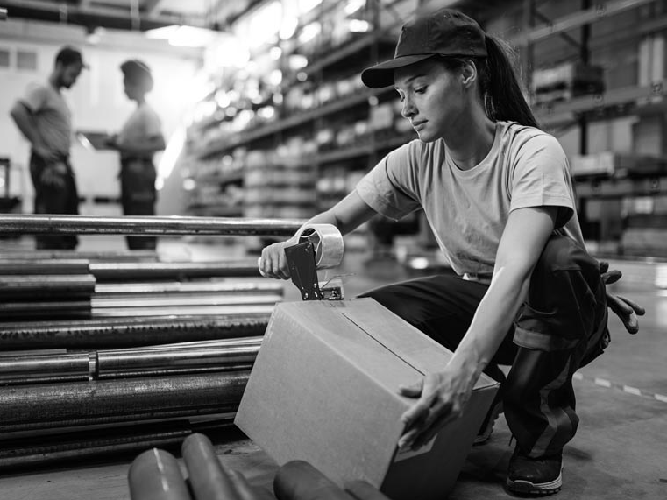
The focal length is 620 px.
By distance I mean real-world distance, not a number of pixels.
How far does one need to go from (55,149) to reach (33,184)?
0.31m

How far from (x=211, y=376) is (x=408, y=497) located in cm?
70

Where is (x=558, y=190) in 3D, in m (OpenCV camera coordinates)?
(0.47, -0.13, 1.32)

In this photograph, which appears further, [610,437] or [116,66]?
[116,66]

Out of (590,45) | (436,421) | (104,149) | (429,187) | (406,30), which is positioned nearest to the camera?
(436,421)

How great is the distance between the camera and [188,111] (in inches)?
731

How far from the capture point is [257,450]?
1718mm

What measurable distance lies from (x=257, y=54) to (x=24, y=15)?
447 centimetres

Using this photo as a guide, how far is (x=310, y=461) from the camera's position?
1.27 metres

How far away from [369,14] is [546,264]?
8.44m

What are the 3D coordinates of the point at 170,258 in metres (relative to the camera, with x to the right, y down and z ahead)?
(-1.16, 0.06, 4.37)

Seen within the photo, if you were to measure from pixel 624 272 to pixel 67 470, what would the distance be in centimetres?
499

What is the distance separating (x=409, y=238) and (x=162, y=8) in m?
12.0

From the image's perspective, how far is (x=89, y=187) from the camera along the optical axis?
55.6 ft

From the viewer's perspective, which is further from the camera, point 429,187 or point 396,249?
point 396,249

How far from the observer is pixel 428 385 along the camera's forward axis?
3.50 feet

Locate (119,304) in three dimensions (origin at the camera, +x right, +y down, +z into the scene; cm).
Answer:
(-89, 23, 255)

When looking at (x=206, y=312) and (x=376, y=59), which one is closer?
(x=206, y=312)

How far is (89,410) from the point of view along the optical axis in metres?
1.60

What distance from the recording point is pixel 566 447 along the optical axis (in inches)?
69.6

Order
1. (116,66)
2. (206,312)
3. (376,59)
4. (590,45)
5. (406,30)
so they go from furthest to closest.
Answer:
(116,66) > (376,59) > (590,45) > (206,312) > (406,30)

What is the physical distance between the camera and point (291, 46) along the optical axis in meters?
11.4

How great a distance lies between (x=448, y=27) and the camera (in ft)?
4.65
